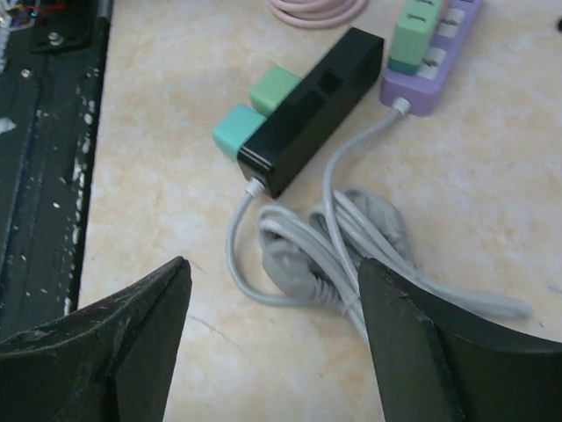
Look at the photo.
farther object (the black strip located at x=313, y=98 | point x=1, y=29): Point x=1, y=29
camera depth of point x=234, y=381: 267 millimetres
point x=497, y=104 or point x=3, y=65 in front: Point x=497, y=104
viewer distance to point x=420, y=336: 85 millimetres
